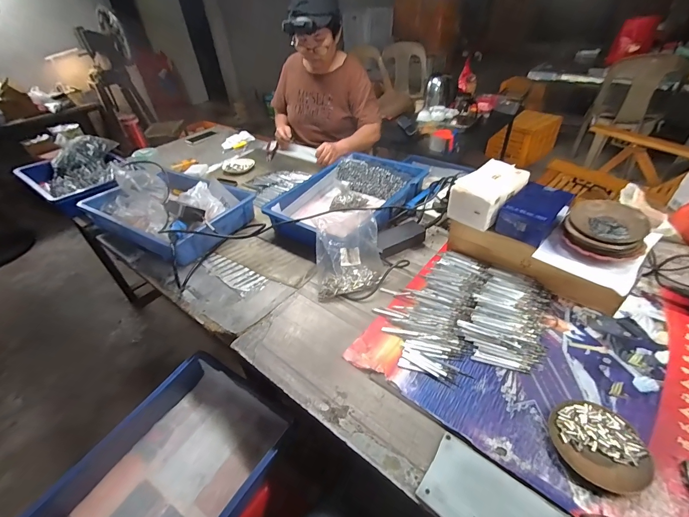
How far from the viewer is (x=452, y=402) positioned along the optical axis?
0.503 meters

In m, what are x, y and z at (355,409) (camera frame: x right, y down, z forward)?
(0.017, 0.234, 0.503)

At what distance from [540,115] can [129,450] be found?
274.4cm

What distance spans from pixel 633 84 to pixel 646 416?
2.080 metres

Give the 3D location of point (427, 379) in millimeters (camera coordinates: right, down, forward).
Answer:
(137, 199, 535)

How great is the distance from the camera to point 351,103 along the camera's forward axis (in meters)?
1.231

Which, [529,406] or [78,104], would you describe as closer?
[529,406]

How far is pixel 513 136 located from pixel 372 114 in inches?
63.15

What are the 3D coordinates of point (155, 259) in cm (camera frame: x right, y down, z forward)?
(-47.6, 0.2, 81.3)

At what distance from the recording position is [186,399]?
68.8 centimetres

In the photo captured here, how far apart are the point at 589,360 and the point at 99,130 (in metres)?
2.936

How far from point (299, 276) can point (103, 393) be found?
1069 mm

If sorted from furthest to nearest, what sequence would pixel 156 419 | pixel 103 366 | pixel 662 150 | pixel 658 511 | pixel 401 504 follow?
1. pixel 662 150
2. pixel 103 366
3. pixel 156 419
4. pixel 401 504
5. pixel 658 511

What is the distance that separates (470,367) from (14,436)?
152.3 centimetres

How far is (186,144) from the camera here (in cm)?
140.2

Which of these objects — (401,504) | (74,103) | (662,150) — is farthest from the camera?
(74,103)

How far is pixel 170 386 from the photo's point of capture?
2.159 ft

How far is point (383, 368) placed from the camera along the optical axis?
551 mm

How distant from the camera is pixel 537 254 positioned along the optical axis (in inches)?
23.93

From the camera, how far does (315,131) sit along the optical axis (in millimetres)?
1296

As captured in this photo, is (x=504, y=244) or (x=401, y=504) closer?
(x=401, y=504)

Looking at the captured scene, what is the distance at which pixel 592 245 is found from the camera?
57.4cm

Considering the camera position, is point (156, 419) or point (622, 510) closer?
point (622, 510)
